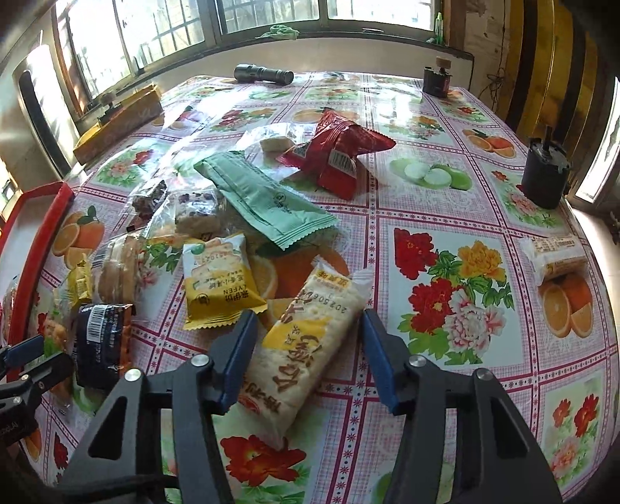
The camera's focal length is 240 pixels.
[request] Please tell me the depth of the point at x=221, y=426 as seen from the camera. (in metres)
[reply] Close to 0.095 metres.
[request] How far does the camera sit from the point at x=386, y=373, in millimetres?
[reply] Roughly 75 millimetres.
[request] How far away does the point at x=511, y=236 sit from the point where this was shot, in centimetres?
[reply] Roughly 14.6 centimetres from the viewpoint.
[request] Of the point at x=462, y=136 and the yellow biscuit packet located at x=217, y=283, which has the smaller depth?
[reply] It's the yellow biscuit packet located at x=217, y=283.
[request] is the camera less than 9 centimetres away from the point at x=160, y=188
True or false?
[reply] False.
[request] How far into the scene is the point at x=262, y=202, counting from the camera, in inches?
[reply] About 6.2 inches.
